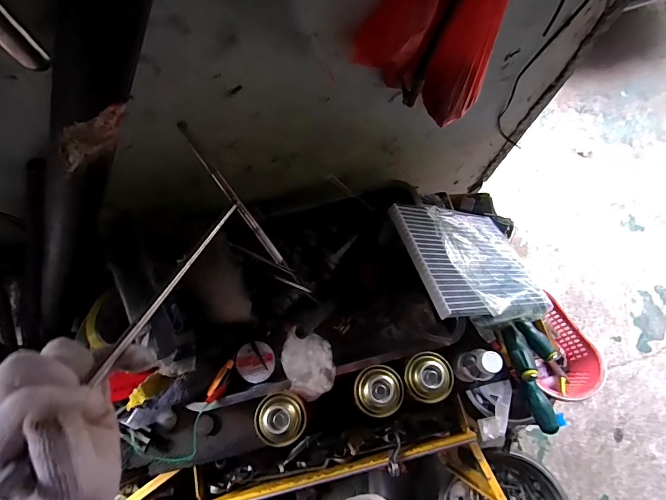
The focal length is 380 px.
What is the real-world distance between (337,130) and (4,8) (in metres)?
0.374

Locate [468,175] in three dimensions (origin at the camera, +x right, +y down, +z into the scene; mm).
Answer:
(322, -177, 896)

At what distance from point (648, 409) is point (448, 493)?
801 millimetres

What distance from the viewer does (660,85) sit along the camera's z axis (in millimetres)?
1847

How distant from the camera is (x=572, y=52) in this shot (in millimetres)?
583

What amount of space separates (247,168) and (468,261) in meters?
0.365

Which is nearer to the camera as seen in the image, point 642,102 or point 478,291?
point 478,291

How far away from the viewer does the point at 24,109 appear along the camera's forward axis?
1.187ft

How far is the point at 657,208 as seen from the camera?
1592 mm

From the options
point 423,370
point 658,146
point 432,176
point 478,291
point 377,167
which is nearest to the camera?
point 423,370

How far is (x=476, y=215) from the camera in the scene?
696mm

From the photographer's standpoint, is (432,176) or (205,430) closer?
(205,430)

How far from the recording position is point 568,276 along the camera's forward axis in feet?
4.697

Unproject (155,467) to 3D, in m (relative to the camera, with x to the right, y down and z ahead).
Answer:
(-0.259, 0.317, 0.549)

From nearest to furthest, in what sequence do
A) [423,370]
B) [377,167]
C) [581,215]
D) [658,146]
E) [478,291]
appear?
[423,370] < [478,291] < [377,167] < [581,215] < [658,146]

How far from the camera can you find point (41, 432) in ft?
0.642

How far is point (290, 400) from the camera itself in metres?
0.478

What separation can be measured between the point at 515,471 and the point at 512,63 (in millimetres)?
1056

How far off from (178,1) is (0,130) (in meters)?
0.226

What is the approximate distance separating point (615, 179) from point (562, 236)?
42.5cm

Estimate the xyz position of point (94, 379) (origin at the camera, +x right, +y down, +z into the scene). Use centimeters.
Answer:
(-15.7, 8.5, 24.8)

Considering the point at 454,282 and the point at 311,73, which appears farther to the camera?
the point at 454,282

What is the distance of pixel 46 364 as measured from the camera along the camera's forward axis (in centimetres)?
22.9
